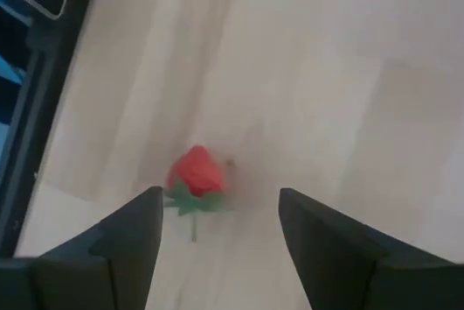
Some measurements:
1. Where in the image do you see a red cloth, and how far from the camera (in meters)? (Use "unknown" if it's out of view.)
unknown
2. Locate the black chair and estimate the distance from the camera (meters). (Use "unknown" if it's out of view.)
unknown
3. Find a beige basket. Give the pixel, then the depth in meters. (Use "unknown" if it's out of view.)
unknown
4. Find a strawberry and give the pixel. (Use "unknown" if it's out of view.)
197,172
